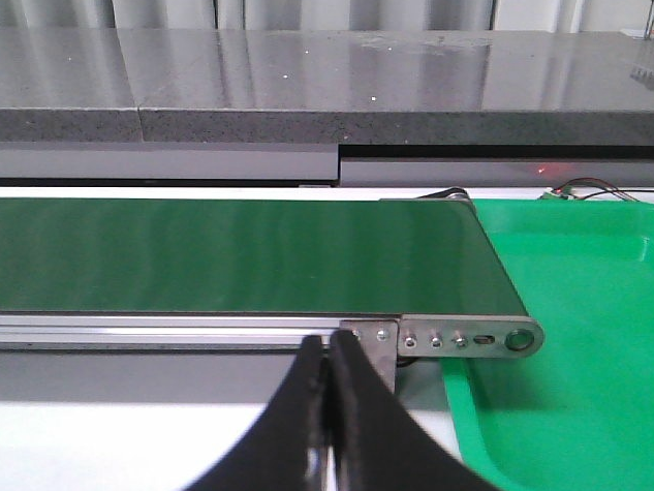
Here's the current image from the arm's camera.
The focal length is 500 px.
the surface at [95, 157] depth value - 608 millimeters.
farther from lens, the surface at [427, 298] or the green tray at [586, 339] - The green tray at [586, 339].
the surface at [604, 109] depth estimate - 553 millimeters.
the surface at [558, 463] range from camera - 282 millimeters.
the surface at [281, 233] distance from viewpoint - 374 millimeters.
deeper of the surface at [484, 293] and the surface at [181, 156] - The surface at [181, 156].
